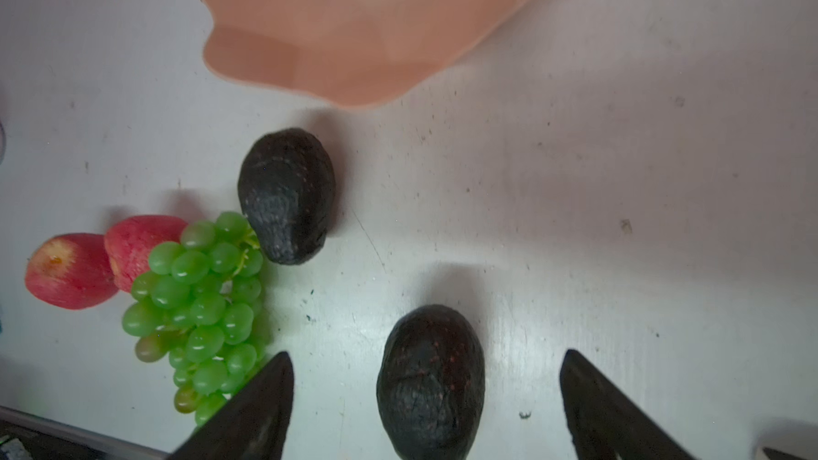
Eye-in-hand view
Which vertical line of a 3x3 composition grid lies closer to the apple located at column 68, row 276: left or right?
Left.
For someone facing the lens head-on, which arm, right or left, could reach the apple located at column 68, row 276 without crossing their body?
Right.
